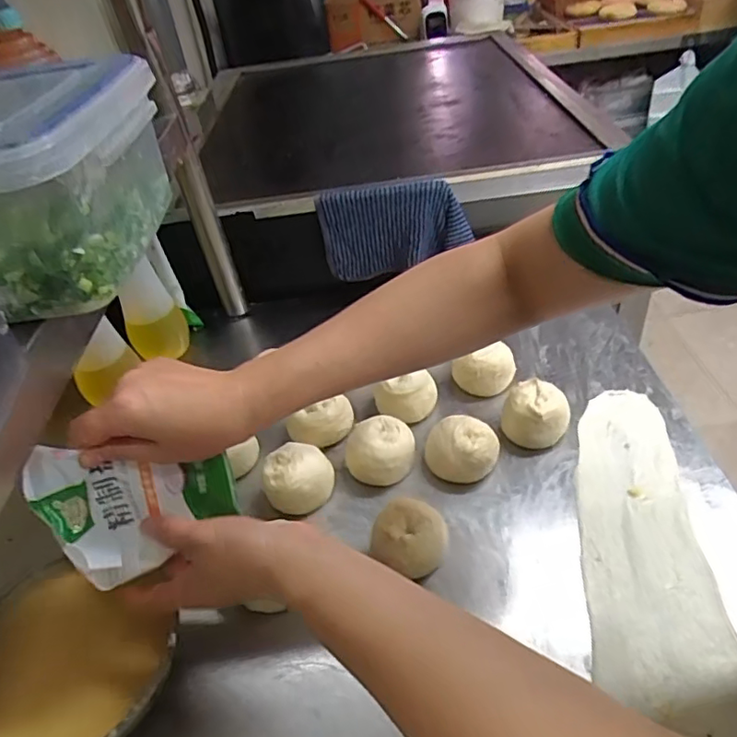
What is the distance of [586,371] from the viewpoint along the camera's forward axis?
0.677 m

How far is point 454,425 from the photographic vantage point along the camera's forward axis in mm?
576

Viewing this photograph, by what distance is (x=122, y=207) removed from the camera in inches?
14.69

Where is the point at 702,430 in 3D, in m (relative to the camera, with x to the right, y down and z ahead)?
(0.975, 0.182, 1.667)

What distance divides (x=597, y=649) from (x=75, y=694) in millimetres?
395

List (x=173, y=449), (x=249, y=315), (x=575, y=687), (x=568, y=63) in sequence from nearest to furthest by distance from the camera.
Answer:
(x=575, y=687) → (x=173, y=449) → (x=249, y=315) → (x=568, y=63)

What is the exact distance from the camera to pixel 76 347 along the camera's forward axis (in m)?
0.407

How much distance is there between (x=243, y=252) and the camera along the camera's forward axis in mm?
821

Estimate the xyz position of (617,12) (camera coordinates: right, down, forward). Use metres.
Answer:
(0.857, -1.225, 1.964)

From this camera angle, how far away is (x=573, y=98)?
2.107 meters

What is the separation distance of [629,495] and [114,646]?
0.463 metres

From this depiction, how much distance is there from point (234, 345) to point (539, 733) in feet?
2.314

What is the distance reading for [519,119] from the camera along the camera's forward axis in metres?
1.160

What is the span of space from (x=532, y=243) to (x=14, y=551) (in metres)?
0.477

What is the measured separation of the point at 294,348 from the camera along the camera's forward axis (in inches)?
15.80

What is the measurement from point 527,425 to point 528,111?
0.857 m

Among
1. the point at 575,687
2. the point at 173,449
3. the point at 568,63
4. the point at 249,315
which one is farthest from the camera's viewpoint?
the point at 568,63

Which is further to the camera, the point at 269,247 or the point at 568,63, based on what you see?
the point at 568,63

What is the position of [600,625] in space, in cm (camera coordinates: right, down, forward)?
(18.6, 20.6, 45.8)

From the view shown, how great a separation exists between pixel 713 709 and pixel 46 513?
479 millimetres

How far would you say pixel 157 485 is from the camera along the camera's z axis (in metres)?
0.411

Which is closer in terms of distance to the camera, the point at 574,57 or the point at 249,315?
the point at 249,315
